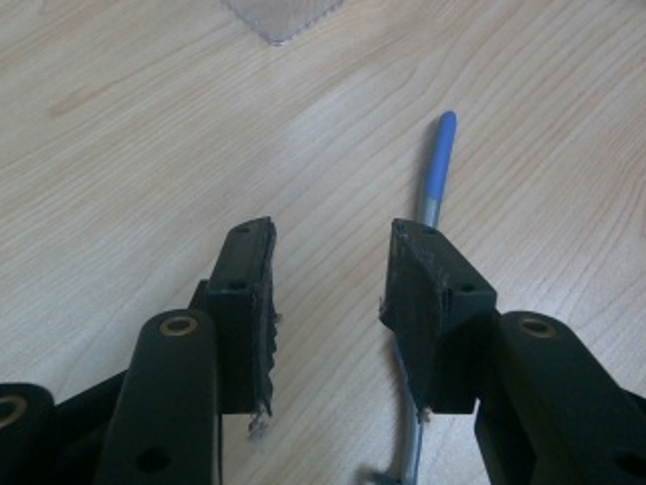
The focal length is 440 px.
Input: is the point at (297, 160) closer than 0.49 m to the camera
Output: yep
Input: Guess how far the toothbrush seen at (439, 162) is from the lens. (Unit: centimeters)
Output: 19.4 cm
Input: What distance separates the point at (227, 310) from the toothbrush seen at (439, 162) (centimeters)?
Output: 14.3 cm
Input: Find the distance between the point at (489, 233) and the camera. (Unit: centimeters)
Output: 19.6 cm
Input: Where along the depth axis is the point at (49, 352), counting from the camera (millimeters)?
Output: 159 mm
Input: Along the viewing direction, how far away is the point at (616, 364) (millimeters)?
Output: 183 mm
